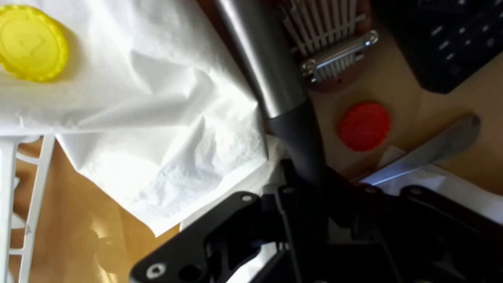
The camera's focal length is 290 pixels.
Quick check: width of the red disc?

About 3.3 cm.

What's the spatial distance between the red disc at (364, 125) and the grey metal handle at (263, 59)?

About 9.7 cm.

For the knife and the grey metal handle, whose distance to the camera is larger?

The knife.

